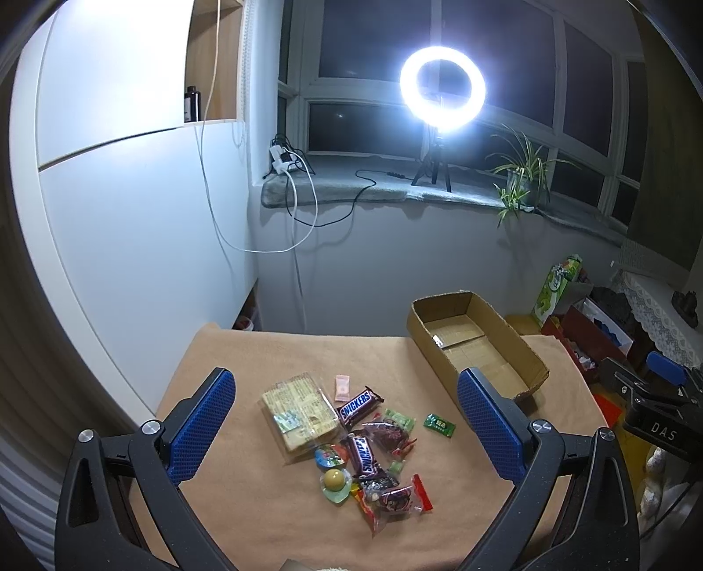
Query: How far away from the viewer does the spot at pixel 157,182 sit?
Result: 12 in.
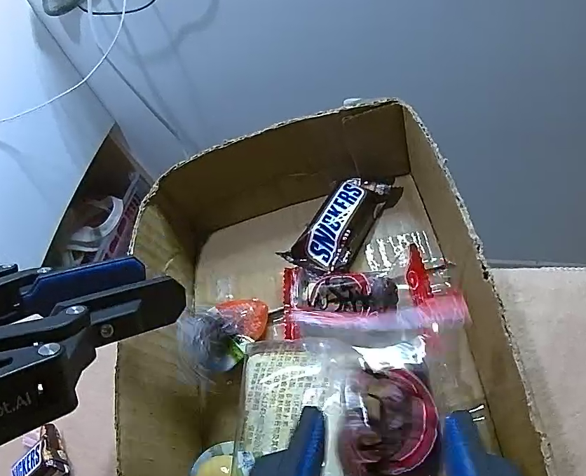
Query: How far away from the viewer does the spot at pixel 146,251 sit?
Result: 10 in.
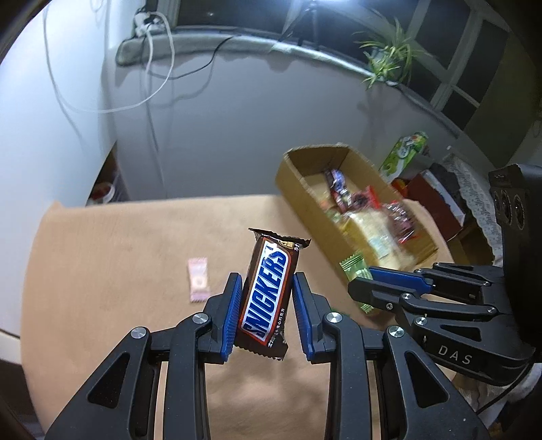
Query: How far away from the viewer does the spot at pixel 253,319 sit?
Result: 4 in.
